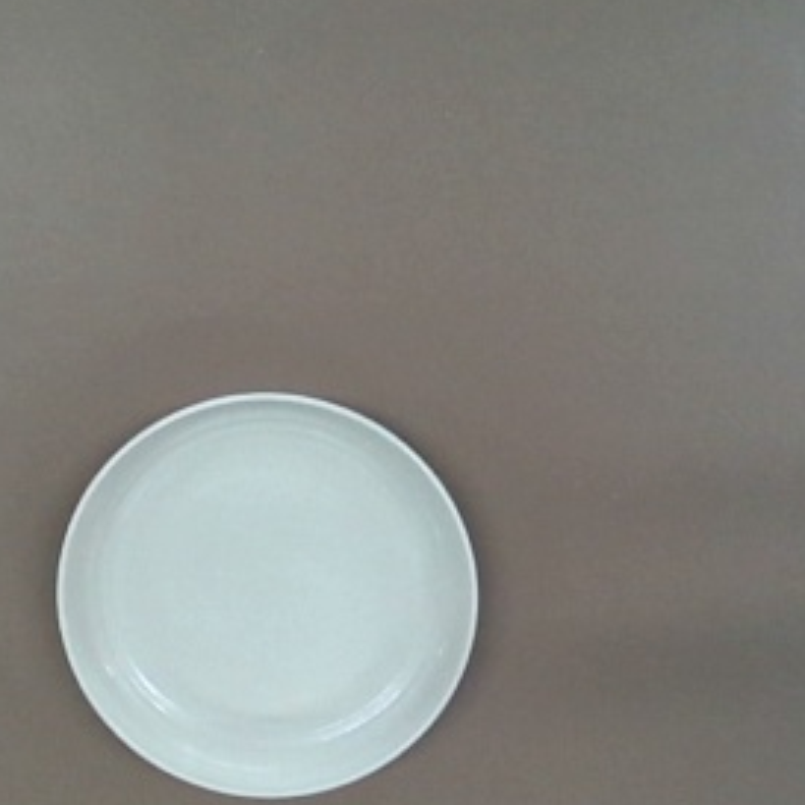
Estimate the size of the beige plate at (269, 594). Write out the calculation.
Real span ≈ 19.9 cm
Edge pixels: (57, 595), (479, 595)
Span in the image = 479 - 57 = 422 px
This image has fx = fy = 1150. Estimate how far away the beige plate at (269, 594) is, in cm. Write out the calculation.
Distance from the camera = focal length * real span / span in the image = 1150 * 19.9 / 422 = 54.2 cm
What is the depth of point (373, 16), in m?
0.51
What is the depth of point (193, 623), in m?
0.56
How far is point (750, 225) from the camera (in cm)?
52.3
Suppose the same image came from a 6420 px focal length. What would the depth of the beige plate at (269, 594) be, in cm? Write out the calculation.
Distance from the camera = focal length * real span / span in the image = 6420 * 19.9 / 422 = 302.7 cm
